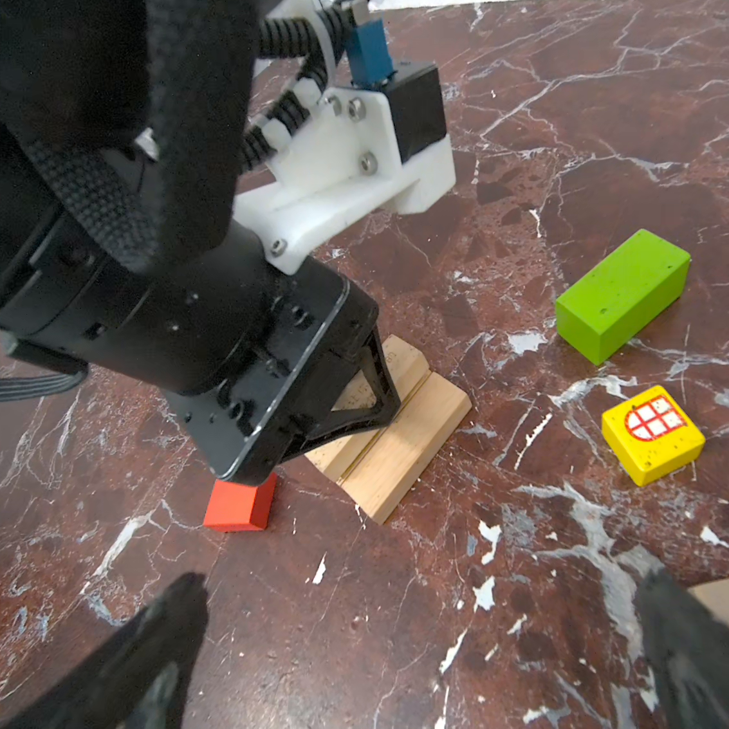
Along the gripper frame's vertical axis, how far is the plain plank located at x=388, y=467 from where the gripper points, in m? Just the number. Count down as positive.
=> +0.063
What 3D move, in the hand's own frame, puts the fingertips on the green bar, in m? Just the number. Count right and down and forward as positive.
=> (+0.098, -0.009, +0.136)
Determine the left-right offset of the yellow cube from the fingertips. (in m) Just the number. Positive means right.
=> +0.102
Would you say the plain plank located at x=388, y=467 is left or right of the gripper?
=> left
